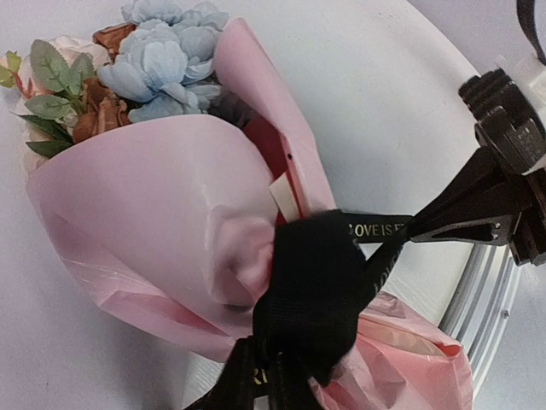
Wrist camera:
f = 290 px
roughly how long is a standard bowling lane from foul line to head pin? It's about 18.3 metres (60 feet) from the foul line to the head pin.
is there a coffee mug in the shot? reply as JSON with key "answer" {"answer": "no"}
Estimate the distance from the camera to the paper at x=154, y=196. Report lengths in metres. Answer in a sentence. From the viewpoint of this photo, the paper at x=154, y=196 is 0.094 metres away.
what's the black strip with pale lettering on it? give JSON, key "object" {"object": "ribbon"}
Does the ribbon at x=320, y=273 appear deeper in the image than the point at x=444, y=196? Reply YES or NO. NO
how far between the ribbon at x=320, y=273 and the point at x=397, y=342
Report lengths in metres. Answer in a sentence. distance from the ribbon at x=320, y=273 to the point at x=397, y=342 is roughly 0.097 metres
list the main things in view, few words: bouquet, pink wrapping, black ribbon, black gripper, white surface
